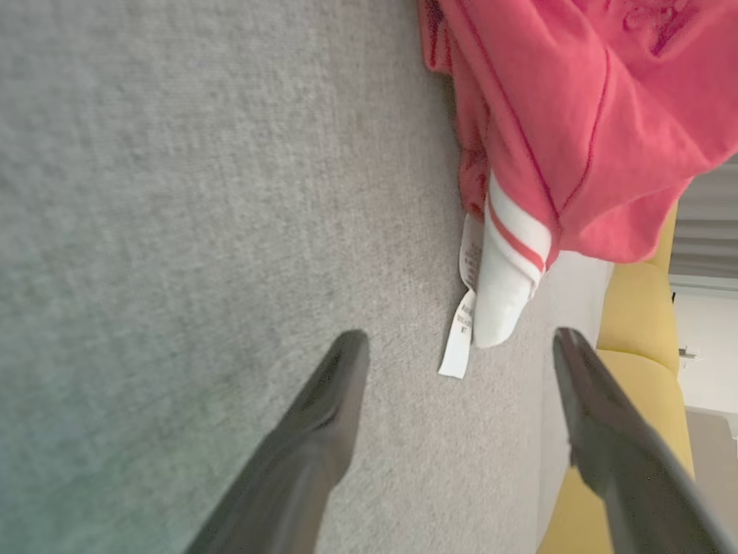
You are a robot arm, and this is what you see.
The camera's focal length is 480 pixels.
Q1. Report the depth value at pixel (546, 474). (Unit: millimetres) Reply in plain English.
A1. The distance between the lens and pixel (546, 474) is 756 millimetres.

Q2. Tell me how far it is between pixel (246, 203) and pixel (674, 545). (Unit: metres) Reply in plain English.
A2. From pixel (246, 203) to pixel (674, 545) it is 0.095 metres.

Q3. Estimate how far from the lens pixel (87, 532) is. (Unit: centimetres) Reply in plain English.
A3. From where the picture was taken, pixel (87, 532) is about 8.6 centimetres away.

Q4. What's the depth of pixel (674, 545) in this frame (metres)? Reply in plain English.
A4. Looking through the camera, pixel (674, 545) is about 0.053 metres away.

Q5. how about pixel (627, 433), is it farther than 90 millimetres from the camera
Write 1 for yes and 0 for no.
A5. 0

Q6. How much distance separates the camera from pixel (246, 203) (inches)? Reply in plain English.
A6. Measured from the camera, pixel (246, 203) is 4.1 inches away.

